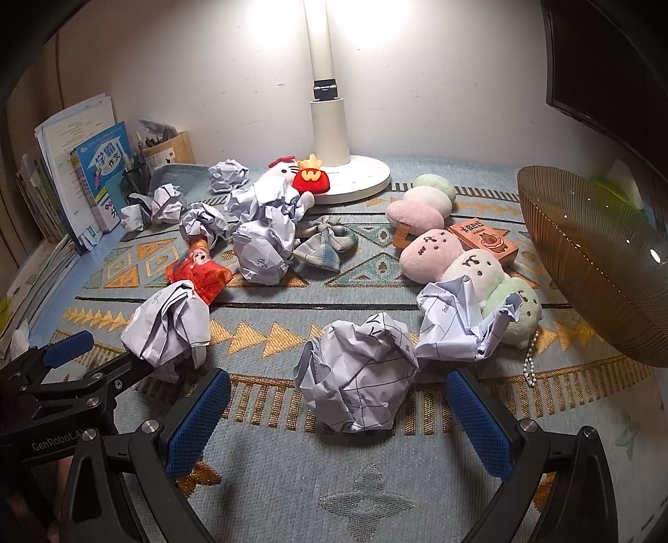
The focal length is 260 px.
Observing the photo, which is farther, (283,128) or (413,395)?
(283,128)

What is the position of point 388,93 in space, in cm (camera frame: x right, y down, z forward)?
(7.7, -30.6, 29.4)

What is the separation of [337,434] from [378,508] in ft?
0.147

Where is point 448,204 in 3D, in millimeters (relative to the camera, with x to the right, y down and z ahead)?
(109, -90, 224)

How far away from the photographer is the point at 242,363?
15.2 cm

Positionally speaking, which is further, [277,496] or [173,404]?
[173,404]

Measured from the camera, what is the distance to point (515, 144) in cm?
30.4

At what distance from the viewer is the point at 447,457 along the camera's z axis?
0.102 m

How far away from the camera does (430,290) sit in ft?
0.500

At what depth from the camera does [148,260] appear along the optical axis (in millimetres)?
252

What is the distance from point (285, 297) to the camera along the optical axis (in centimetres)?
18.7

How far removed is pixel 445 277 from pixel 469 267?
0.059 feet

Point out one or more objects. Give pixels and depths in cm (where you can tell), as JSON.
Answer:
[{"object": "large crumpled paper ball", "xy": [355, 376], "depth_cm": 10.8}, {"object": "green plush", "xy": [525, 309], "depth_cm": 12.5}, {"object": "orange box", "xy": [484, 242], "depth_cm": 18.3}, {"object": "brown ribbed bowl", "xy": [592, 267]}]

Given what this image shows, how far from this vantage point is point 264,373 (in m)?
0.146

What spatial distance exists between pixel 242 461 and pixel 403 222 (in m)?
0.210

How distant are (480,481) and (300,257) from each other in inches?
7.34

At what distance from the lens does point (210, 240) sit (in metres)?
0.224

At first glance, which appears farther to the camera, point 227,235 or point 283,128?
point 283,128
